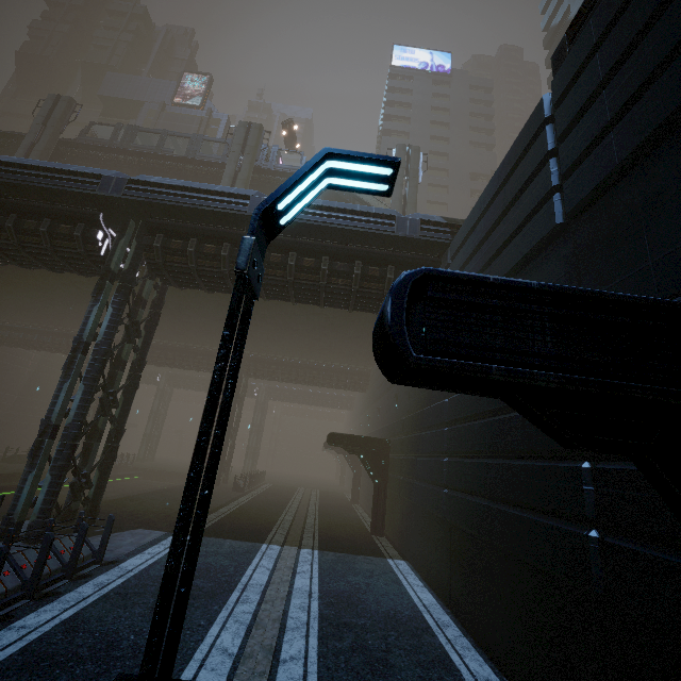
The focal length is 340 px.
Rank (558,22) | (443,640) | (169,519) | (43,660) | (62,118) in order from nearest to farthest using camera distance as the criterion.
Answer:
1. (43,660)
2. (443,640)
3. (169,519)
4. (62,118)
5. (558,22)

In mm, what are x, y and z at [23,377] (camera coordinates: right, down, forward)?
(-37100, 4302, 39906)

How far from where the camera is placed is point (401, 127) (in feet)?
166

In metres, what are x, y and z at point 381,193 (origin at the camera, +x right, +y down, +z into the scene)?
(0.32, -1.14, 2.64)

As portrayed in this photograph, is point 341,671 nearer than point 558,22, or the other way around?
point 341,671

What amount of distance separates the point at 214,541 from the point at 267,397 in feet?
112

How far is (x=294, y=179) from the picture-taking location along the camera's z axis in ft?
7.37

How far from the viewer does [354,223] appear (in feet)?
45.2

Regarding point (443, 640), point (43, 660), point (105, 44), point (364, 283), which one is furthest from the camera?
point (105, 44)

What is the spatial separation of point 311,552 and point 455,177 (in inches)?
1975

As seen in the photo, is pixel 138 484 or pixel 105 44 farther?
pixel 105 44

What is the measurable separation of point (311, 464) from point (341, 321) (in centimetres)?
5120

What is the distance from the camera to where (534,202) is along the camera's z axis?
7.43 m

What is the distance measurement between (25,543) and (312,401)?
36.9 m

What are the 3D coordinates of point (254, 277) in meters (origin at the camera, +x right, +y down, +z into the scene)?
(-0.55, -0.41, 2.18)

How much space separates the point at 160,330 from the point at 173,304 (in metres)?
7.45

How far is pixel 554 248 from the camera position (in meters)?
6.84

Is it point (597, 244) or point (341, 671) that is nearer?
point (597, 244)

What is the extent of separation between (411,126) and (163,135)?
35752 millimetres

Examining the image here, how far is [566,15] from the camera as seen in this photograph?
3356 centimetres

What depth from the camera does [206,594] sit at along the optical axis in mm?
8617

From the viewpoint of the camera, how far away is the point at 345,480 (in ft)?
158

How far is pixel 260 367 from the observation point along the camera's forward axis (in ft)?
107
